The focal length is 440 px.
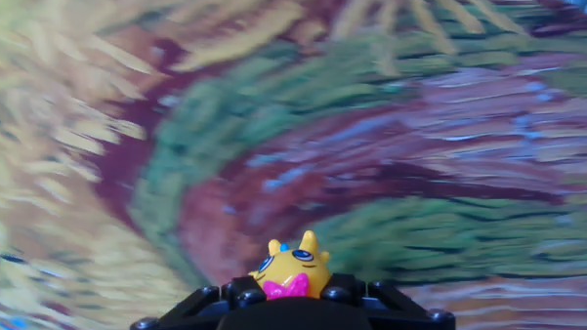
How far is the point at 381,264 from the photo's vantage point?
1.074 ft

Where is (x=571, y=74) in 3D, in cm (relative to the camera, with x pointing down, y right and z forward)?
(-6.4, 19.6, 30.8)

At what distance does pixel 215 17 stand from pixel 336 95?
4.30 inches

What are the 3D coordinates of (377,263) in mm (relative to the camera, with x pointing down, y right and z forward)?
(73, 62, 328)

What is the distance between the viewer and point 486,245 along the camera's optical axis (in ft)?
1.04

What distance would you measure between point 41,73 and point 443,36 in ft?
1.01

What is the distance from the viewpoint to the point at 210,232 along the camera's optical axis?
0.34 meters

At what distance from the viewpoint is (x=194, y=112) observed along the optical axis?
1.109ft

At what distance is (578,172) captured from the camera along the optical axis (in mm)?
310

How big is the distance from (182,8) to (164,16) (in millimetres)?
15

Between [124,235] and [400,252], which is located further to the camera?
[124,235]

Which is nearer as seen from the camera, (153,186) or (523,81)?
(523,81)

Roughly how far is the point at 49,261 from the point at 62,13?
0.640 ft

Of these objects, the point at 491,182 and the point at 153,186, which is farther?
the point at 153,186

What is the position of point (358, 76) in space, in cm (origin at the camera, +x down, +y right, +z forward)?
(-6.5, 4.8, 32.4)

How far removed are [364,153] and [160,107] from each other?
16.0 centimetres

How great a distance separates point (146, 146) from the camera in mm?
343

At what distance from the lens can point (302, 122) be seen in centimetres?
32.9

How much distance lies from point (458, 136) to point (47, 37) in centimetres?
32.3

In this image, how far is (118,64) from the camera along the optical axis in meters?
0.34

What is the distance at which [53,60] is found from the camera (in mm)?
349
